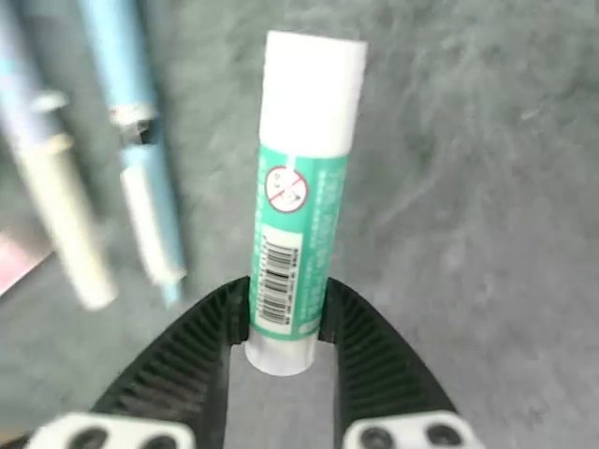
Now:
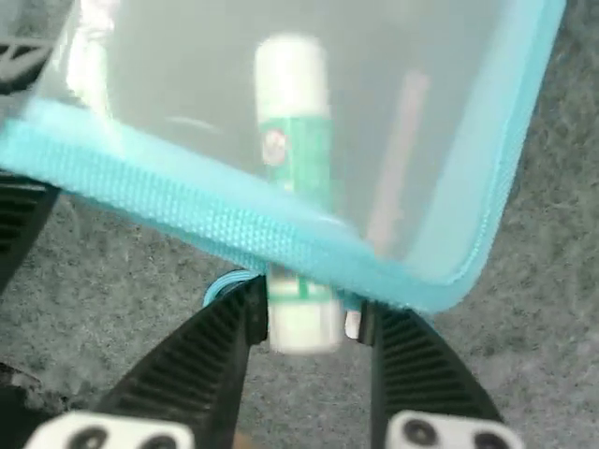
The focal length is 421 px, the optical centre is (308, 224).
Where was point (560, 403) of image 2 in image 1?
[464, 348]
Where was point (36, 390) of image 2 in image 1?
out of view
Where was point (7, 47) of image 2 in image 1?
out of view
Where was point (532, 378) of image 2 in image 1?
[403, 318]
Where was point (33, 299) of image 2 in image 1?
out of view
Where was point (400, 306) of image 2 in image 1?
moved
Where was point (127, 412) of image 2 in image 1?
on the gripper
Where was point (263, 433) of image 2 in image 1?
out of view
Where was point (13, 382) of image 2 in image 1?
out of view
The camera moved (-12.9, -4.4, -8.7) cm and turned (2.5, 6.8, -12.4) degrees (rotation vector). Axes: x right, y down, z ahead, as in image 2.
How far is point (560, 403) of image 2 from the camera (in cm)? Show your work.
In image 1: (464, 348)
Lens distortion: small
Without the rotation = (464, 348) rotated by (-2.5, -6.8, 12.4) degrees = (380, 389)
Disparity in x = 380 − 560 = -180 px
Pixels from centre = 380 − 308 = 72 px
Depth = (focal length × move right − pixels from centre × move ahead) ÷ disparity = (421 × (-12.9) − 72 × (-8.7)) ÷ (-180) = (-5430.9 − (-626.4)) ÷ (-180) = -4804.5 ÷ (-180) = 26.7 cm
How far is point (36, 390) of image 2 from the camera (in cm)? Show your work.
In image 1: out of view, so can't triangulate
Depth by eye ≈ 26.0 cm
